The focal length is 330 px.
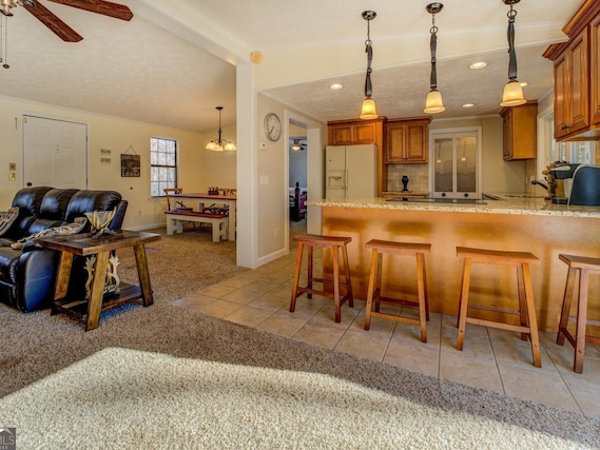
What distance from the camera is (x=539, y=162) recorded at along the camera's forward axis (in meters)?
4.59

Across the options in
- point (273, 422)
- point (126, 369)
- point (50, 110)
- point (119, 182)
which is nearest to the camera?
point (273, 422)

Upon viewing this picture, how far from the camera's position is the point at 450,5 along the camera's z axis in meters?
2.62

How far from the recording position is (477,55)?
2956 millimetres

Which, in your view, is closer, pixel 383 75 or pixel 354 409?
pixel 354 409

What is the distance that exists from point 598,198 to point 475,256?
111 centimetres

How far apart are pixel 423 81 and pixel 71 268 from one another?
155 inches

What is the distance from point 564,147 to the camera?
394 centimetres

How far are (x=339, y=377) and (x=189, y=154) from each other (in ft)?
24.8

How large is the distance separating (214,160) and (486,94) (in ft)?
20.3

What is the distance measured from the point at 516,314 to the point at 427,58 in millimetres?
2285

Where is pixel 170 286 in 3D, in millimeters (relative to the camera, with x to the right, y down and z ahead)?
(-1338, 629, 3361)

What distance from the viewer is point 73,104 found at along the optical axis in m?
5.67

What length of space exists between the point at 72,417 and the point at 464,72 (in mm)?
4100

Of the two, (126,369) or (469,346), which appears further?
(469,346)

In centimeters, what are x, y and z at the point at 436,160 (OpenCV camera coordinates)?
(246, -117, 616)

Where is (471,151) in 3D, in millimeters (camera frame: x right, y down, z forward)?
(2956, -1275, 5888)

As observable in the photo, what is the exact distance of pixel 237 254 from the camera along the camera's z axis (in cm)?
423

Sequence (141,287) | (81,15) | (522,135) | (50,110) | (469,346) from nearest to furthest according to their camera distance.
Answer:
(469,346), (141,287), (81,15), (522,135), (50,110)

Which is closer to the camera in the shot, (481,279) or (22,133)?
(481,279)

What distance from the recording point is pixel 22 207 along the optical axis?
3.75 meters

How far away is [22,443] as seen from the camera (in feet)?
4.24

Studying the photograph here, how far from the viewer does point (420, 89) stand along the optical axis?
4.02m
